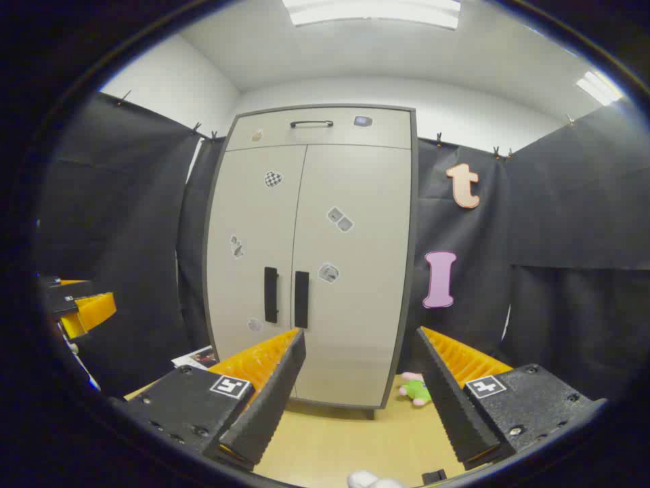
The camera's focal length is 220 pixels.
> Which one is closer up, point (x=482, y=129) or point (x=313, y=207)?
Point (x=313, y=207).
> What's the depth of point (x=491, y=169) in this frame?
33.9 inches.
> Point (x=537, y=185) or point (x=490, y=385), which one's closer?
Point (x=490, y=385).
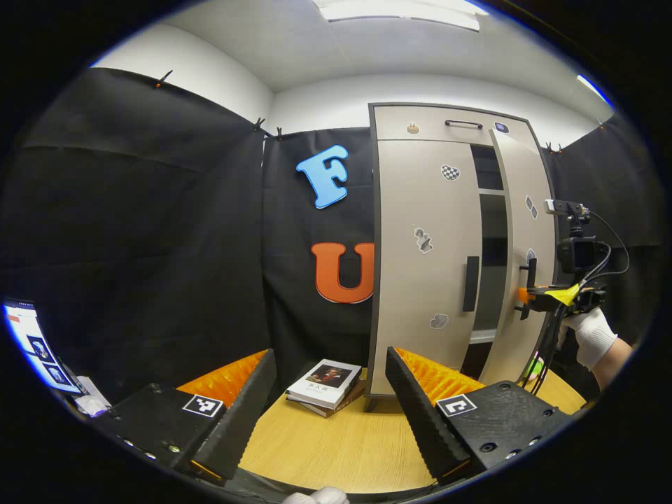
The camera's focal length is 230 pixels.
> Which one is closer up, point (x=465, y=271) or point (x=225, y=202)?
Point (x=465, y=271).
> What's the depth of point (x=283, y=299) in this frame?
37.9 inches.
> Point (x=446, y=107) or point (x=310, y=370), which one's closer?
Point (x=446, y=107).
